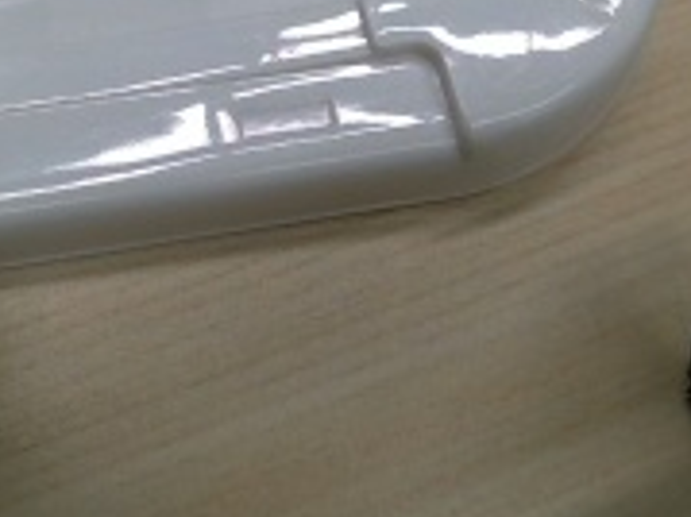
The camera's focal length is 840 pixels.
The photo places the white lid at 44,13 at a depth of 4.2 in.
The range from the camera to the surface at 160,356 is 3.9 in.
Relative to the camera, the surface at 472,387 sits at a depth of 4.1 in.
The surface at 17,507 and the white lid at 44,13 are 2.5 in apart.
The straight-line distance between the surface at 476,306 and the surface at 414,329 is 0.3 in.
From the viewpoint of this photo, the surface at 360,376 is 4.0 in away.
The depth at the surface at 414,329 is 4.1 in.
